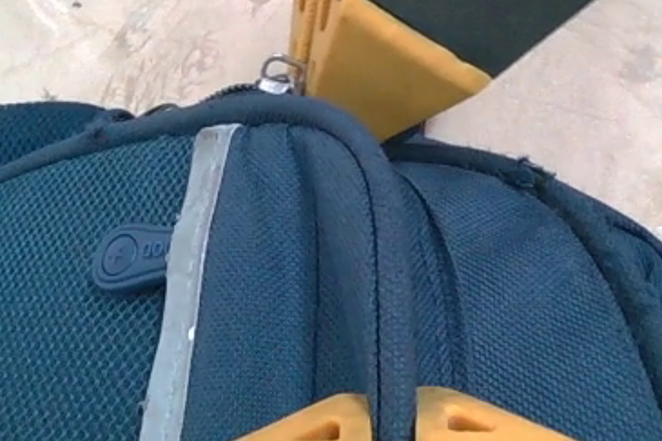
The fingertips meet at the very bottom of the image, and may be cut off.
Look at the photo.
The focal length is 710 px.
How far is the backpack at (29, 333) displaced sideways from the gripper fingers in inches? left 2.5 inches
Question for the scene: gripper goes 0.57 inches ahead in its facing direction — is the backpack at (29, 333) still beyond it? yes
